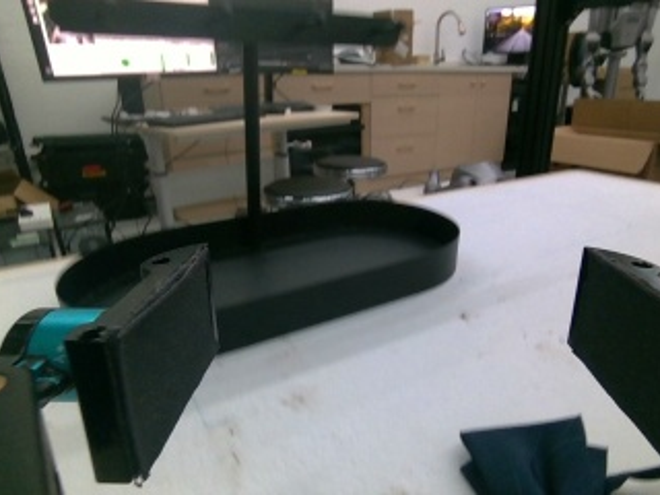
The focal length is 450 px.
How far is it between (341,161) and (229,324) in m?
1.77

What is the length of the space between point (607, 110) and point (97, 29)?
250.7 centimetres

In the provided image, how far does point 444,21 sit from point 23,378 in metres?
3.93

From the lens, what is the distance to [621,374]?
8.0 cm

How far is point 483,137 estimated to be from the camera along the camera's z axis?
3639mm

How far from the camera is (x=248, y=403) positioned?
220 mm

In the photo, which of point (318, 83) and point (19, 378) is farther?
point (318, 83)

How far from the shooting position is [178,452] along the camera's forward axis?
19.2 cm

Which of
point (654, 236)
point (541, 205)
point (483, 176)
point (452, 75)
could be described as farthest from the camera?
point (452, 75)

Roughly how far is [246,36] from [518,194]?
0.41m

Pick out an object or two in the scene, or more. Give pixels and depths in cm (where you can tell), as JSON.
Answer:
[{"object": "tray", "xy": [345, 265]}, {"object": "dark cloth", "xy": [531, 454], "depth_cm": 16.8}]

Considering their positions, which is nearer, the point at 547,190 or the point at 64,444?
the point at 64,444

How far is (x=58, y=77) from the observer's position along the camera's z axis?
1464mm

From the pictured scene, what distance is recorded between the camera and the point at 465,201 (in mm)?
553

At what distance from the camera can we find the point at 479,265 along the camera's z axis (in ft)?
1.21

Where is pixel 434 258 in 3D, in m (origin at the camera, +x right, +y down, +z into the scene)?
(0.074, 0.008, 0.316)

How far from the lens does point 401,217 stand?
1.418 feet

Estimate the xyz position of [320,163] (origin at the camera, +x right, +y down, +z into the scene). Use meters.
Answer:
(-0.037, -0.357, 1.920)
